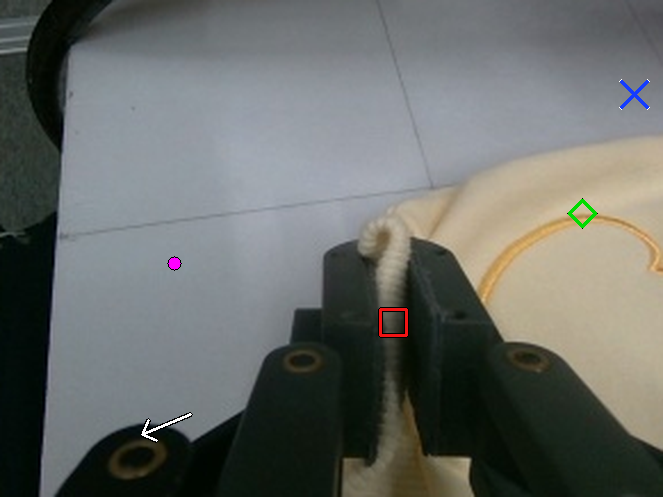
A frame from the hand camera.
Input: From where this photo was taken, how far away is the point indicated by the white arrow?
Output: 5.9 cm
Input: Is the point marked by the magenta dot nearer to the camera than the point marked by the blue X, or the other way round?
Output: The point marked by the magenta dot
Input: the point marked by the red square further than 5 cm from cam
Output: Yep
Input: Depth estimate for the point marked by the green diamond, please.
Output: 12.4 cm
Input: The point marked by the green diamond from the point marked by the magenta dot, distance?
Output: 10.8 cm
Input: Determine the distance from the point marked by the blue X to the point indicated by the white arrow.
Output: 17.9 cm
